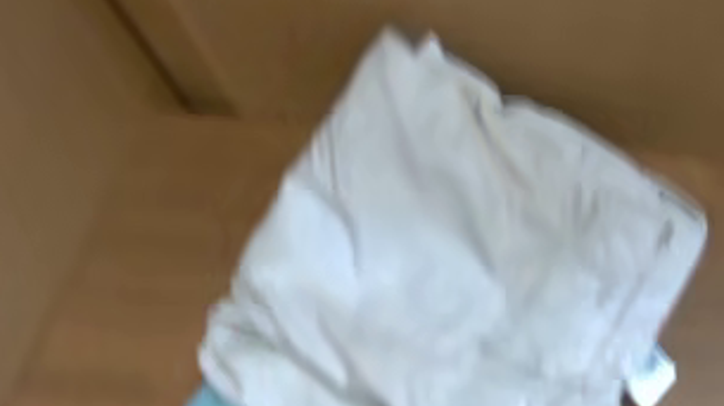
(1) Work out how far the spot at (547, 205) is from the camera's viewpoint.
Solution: I'd estimate 50.4 centimeters.
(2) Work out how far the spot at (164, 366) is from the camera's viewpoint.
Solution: I'd estimate 59.3 centimeters.
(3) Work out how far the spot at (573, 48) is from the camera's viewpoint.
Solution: I'd estimate 52.6 centimeters.
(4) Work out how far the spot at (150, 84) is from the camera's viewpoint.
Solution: I'd estimate 74.0 centimeters.
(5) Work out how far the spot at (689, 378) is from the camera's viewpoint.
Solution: I'd estimate 50.2 centimeters.
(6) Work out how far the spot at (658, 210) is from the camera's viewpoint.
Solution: I'd estimate 50.5 centimeters.
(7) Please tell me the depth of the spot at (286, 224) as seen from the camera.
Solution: I'd say 54.0 centimeters.
